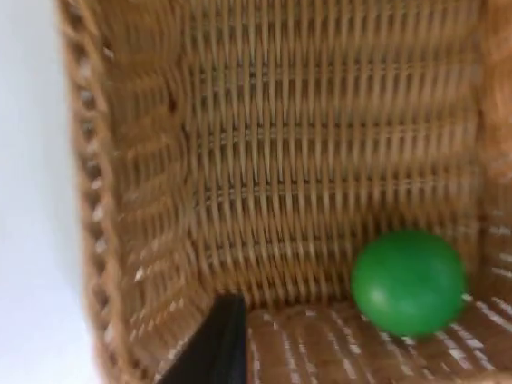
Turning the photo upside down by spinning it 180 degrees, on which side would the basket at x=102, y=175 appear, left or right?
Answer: right
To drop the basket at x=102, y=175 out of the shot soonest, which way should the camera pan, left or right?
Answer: right
